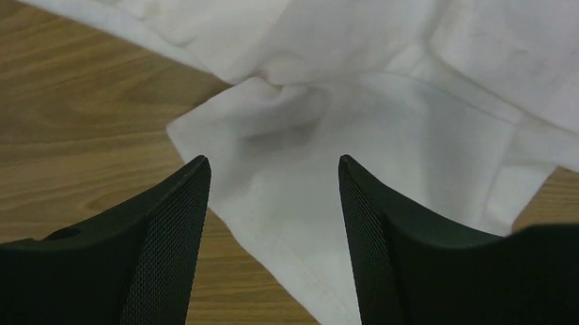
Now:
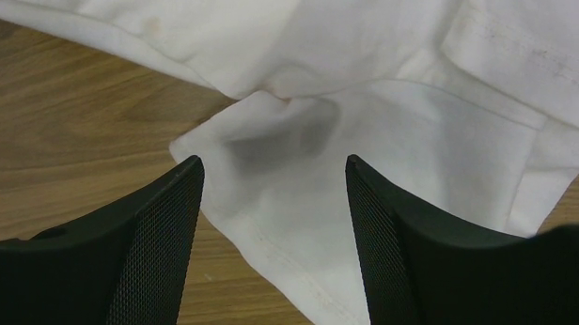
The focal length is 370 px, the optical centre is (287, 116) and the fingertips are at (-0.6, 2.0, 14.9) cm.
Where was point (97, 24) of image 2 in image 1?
[101, 6]
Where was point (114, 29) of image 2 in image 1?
[117, 12]
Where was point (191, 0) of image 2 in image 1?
out of view
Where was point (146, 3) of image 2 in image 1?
out of view
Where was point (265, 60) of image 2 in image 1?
[261, 48]
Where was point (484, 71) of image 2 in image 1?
[469, 68]
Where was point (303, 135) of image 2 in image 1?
[294, 121]
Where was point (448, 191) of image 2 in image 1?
[431, 181]
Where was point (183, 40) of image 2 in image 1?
[184, 25]
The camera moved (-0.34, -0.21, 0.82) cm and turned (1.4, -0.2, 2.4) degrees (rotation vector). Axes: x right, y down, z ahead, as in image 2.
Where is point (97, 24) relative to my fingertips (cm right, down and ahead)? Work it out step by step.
In image 1: (101, 6)
Lens distortion: small
Corrected for the turn = (101, 6) rotated by (-1.4, 0.2, -2.4) degrees = (100, 24)
Parallax in x = 100 - 97 = 3 px, too small to triangulate
Depth ~ 17.5 cm
Right of the camera = (x - centre x) * depth / focal length = (97 - 287) * 17.5 / 370 = -9.0 cm
Down from the camera = (y - centre y) * depth / focal length = (24 - 116) * 17.5 / 370 = -4.4 cm
Offset = (right, down, depth) - fingertips = (-9.0, -4.4, 17.5) - (-0.6, 2.0, 14.9) = (-8.4, -6.4, 2.6) cm
Is that point where the fingertips would close? no
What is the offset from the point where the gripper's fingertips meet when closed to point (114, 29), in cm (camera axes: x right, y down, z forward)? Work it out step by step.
In image 1: (117, 12)
Lens distortion: small
Corrected for the turn = (117, 12) rotated by (-1.4, 0.2, -2.4) degrees = (116, 29)
Parallax in x = 116 - 114 = 2 px, too small to triangulate
Depth ~ 17.8 cm
Right of the camera = (x - centre x) * depth / focal length = (114 - 287) * 17.8 / 370 = -8.3 cm
Down from the camera = (y - centre y) * depth / focal length = (29 - 116) * 17.8 / 370 = -4.2 cm
Offset = (right, down, depth) - fingertips = (-8.3, -4.2, 17.8) - (-0.6, 2.0, 14.9) = (-7.7, -6.2, 2.9) cm
Is that point where the fingertips would close? no
